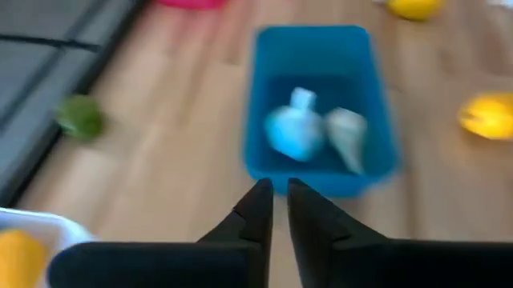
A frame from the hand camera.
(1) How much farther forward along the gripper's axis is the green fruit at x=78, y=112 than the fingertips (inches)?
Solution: 7.2 inches
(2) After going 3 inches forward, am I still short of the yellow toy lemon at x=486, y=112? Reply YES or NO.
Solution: YES
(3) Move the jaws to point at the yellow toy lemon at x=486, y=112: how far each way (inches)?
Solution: Right by 8.4 inches, then up by 0.0 inches
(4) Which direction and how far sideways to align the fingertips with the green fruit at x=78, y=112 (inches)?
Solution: Left by 8.2 inches
